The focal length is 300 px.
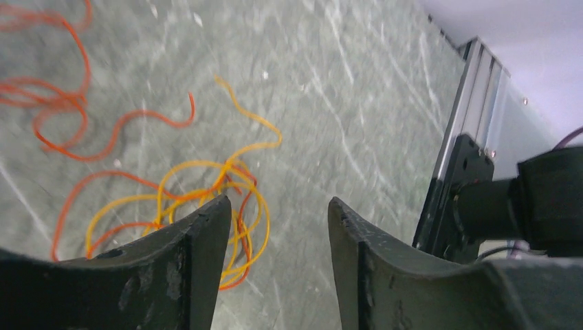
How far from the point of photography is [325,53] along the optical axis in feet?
0.965

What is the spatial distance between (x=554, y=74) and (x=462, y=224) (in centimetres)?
33.4

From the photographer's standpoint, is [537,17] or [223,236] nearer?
[223,236]

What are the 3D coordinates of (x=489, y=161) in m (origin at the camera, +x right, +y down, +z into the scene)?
(0.257, -0.006, 0.381)

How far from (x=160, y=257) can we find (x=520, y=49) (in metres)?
0.566

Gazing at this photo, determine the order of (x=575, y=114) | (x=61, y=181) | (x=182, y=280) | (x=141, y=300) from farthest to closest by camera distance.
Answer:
(x=575, y=114) > (x=61, y=181) > (x=182, y=280) > (x=141, y=300)

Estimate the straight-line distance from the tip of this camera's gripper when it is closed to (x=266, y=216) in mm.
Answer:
80

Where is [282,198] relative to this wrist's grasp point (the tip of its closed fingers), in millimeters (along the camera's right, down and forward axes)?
(0, 8, 87)

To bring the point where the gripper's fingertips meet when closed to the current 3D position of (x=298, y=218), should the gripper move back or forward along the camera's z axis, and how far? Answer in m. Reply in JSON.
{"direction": "forward", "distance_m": 0.089}

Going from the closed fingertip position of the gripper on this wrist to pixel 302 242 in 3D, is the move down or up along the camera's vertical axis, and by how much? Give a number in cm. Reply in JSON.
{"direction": "down", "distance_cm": 4.3}

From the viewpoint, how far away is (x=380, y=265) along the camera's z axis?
0.068 m

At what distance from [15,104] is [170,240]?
155 millimetres

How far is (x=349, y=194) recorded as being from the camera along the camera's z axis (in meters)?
0.269

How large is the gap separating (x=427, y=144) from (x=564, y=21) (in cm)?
27.2

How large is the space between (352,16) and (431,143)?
0.169 metres

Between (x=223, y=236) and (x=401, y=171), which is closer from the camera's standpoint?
(x=223, y=236)

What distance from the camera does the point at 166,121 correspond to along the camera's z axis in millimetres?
206

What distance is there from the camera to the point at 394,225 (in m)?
0.289

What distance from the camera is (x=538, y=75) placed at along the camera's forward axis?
46.1cm

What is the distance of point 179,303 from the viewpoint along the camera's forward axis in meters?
0.082

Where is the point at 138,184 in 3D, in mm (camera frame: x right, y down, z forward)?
(-97, 11, 189)

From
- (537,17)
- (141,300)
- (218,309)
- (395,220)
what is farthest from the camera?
(537,17)

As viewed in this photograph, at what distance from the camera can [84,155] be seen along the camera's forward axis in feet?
0.584

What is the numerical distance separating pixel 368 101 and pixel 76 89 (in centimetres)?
25.0

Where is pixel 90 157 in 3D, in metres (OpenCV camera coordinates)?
(-0.122, -0.006, 0.179)

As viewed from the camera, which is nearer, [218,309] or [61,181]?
[61,181]

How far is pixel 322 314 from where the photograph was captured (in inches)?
9.09
